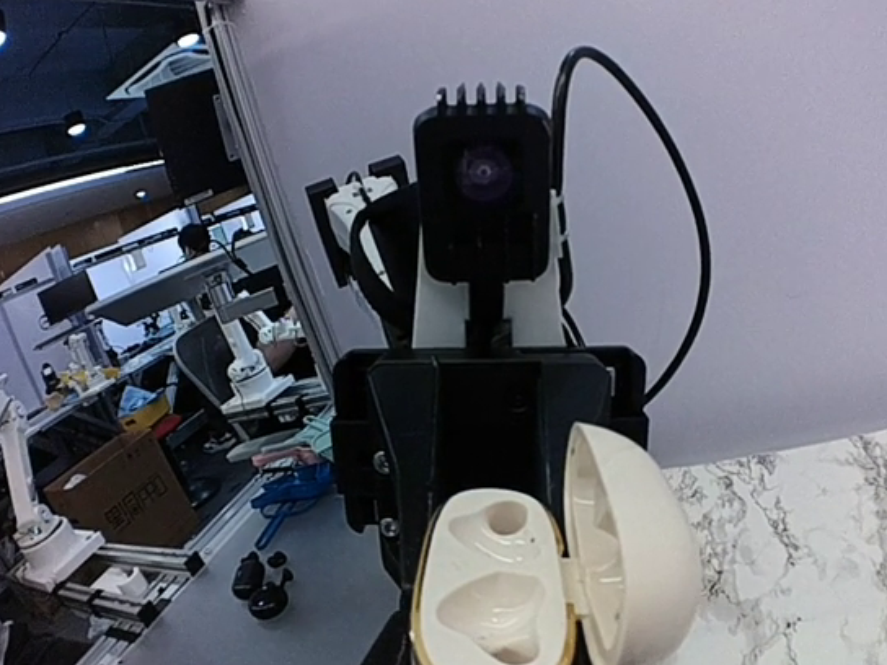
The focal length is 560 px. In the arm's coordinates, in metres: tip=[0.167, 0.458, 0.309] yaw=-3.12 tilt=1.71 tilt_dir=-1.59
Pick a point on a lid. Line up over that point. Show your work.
Lid: at (631, 538)
Going straight down, the gripper lands at: (491, 633)
Error right in the picture ≈ 0.027 m
Error up in the picture ≈ -0.013 m (measured in the arm's xy plane; from this camera angle, the point appears above the landing spot)
Picture right, in the arm's axes = (cos(yaw), sin(yaw)) = (cos(-3.12), sin(-3.12)) = (-1.000, -0.022)
Picture up, in the arm's axes = (-sin(yaw), cos(yaw)) = (0.022, -1.000)
Move = error right * picture right + error up * picture up = 0.027 * (-1.000, -0.022) + (-0.013) * (0.022, -1.000) = (-0.027, 0.012) m
Target = tip + move = (0.167, 0.458) + (-0.027, 0.012) = (0.140, 0.470) m
Distance to move = sqrt((-0.027)^2 + 0.012^2) = 0.030 m
Lined up before the move (within 0.02 m)? 0.030 >= 0.02, so no
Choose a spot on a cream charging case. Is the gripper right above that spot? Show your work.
Cream charging case: at (501, 600)
Going straight down, the gripper lands at: (491, 633)
Error right in the picture ≈ 0.006 m
Error up in the picture ≈ -0.009 m (measured in the arm's xy plane; from this camera angle, the point appears above the landing spot)
Picture right, in the arm's axes = (cos(yaw), sin(yaw)) = (cos(-3.12), sin(-3.12)) = (-1.000, -0.022)
Picture up, in the arm's axes = (-sin(yaw), cos(yaw)) = (0.022, -1.000)
Move = error right * picture right + error up * picture up = 0.006 * (-1.000, -0.022) + (-0.009) * (0.022, -1.000) = (-0.006, 0.009) m
Target = tip + move = (0.167, 0.458) + (-0.006, 0.009) = (0.161, 0.467) m
Distance to move = sqrt((-0.006)^2 + 0.009^2) = 0.011 m
Lined up (within 0.02 m)? 0.011 < 0.02, so yes
